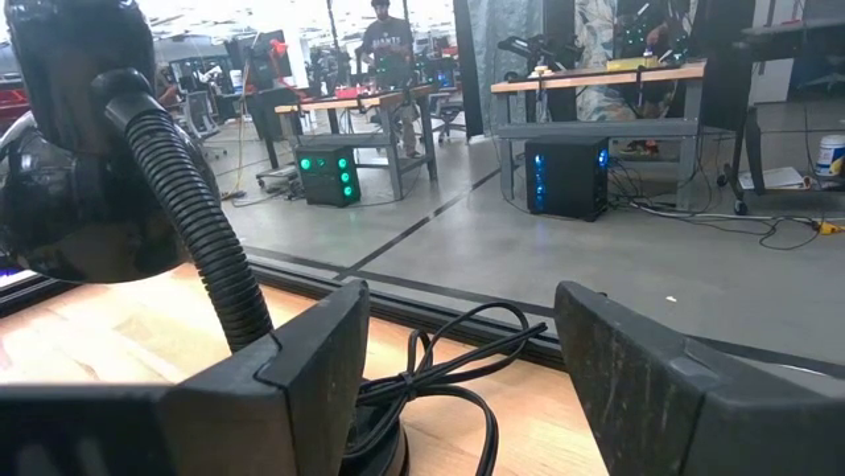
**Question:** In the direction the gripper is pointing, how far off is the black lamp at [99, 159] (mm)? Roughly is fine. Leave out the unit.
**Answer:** 128

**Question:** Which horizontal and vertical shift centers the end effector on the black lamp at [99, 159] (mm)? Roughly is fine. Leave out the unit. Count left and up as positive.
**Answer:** (182, 17)

